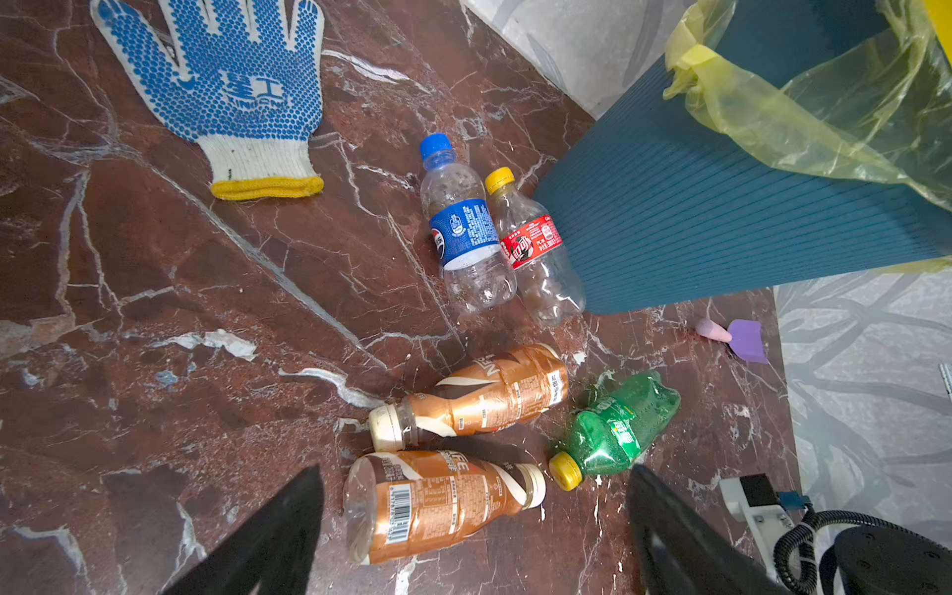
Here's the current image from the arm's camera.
(1) sideways + vertical offset from gripper axis to the blue-dotted glove
Solution: left 18.5 centimetres, up 10.5 centimetres
(2) Determine if the end effector, advanced 10 centimetres along its pointing direction, would still be short of the brown bottle located at (x=500, y=391). Write 1 for yes and 0 for no.
Solution: 1
(3) The blue-labelled bottle located at (x=477, y=271): still ahead of the fingertips after they advance 49 centimetres in the direction they face? Write 1 for yes and 0 for no.
Solution: 0
(4) How far forward, along the gripper's axis, is the green bottle located at (x=616, y=428) from the tips of the jaws?
Solution: around 17.5 centimetres
(5) the depth at the blue-dotted glove?
Solution: around 26.5 centimetres
(6) In this wrist-cam shot, is the brown bottle located at (x=500, y=391) right of the fingers? Write 1 for yes and 0 for no.
Solution: 1
(7) Looking down from my wrist, is the green bottle located at (x=616, y=428) off to my left? Write 1 for yes and 0 for no.
Solution: 0
